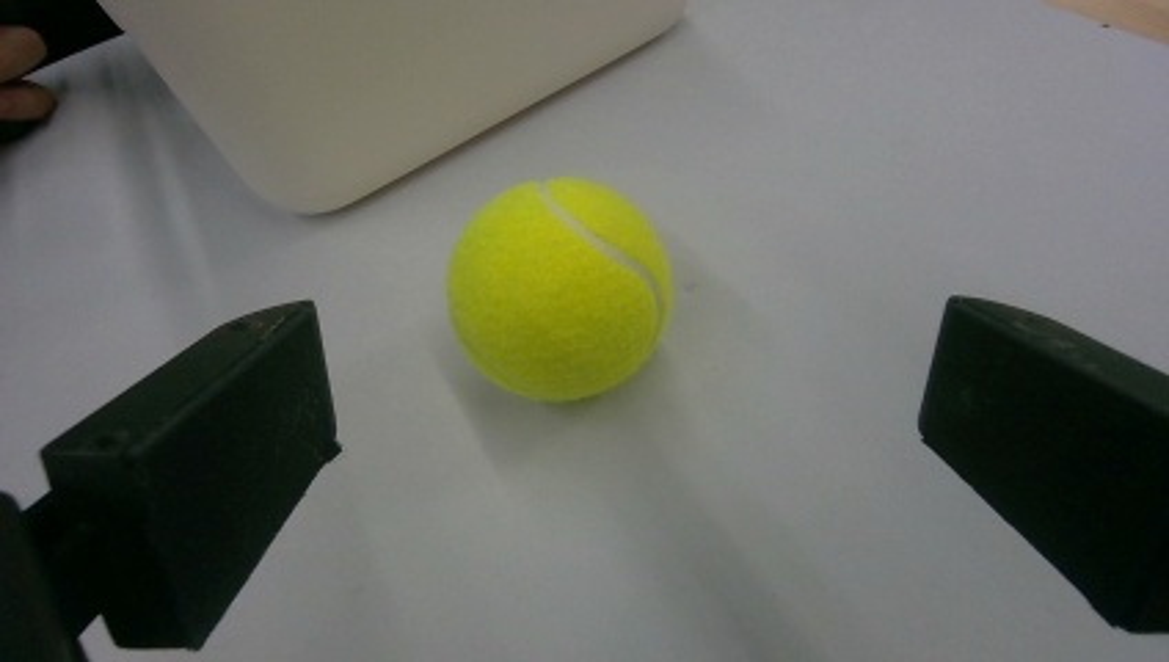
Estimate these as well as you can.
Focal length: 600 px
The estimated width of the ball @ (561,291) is 6cm.
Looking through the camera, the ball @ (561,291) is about 15cm away.
